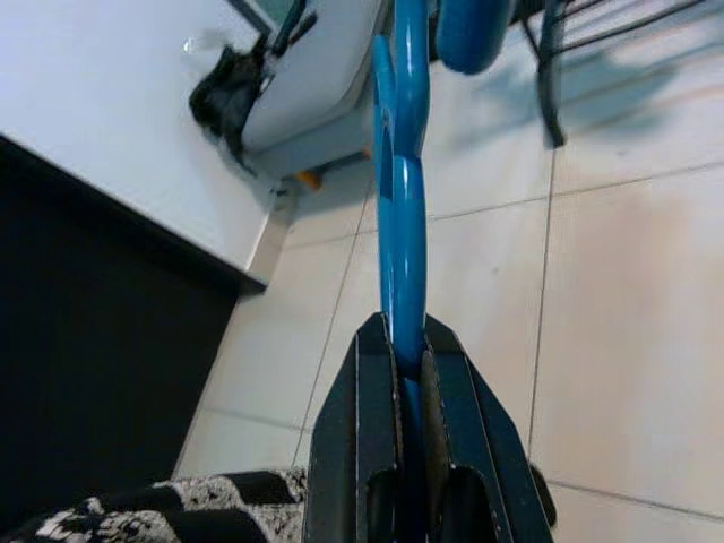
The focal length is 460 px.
How far into the scene is the spot at (231, 62), counting from the camera?
Answer:
~1201 mm
please estimate depth for the spot at (377, 337)
Answer:
~85 mm
How far is the spot at (225, 128) to the spot at (231, 62)?
Answer:
~178 mm
depth of the spot at (684, 79)
Answer:
~824 mm
What depth would a depth sensor at the camera report for the spot at (515, 258)?
Answer:
~880 mm
